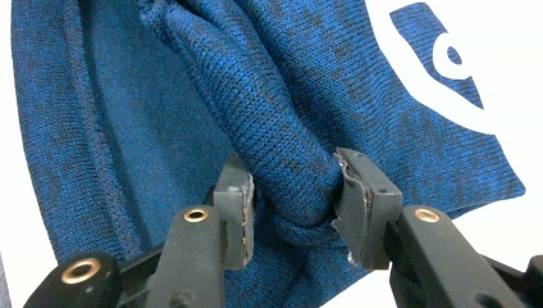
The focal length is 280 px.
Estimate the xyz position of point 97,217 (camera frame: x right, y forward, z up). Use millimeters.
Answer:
(-65, 103, -24)

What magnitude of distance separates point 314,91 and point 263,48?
2.1cm

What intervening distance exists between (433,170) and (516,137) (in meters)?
0.081

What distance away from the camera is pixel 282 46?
86 millimetres

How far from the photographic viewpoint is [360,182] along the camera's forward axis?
77 millimetres

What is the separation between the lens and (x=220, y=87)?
0.257 feet

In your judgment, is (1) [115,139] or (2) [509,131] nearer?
(1) [115,139]

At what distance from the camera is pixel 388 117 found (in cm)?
10.2

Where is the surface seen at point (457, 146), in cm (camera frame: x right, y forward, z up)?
(7.0, 10.4, 0.3)

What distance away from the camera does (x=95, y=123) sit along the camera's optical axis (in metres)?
0.110

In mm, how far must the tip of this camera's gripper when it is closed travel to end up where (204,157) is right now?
38

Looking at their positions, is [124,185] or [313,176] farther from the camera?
[124,185]

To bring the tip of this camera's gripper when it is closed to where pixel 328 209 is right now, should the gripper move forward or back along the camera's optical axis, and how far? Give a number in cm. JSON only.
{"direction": "back", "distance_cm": 2.4}

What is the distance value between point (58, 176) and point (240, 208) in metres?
0.084

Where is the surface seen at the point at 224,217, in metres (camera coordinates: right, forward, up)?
(-0.012, 0.070, -0.016)

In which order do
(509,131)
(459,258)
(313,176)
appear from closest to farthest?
1. (459,258)
2. (313,176)
3. (509,131)

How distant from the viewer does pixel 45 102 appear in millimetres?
105

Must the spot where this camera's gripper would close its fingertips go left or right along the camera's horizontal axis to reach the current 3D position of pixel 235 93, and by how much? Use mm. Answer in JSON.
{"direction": "left", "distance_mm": 19}

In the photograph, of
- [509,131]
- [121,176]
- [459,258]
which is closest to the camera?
[459,258]

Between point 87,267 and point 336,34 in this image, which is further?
point 336,34

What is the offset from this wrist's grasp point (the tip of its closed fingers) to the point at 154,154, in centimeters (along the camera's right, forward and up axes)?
(-6.3, 1.8, 0.6)

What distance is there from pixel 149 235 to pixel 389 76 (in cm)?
10.6

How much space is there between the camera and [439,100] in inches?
4.40

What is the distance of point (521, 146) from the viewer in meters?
0.142

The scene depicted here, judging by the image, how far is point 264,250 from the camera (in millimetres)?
93

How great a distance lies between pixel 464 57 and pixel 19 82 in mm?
219
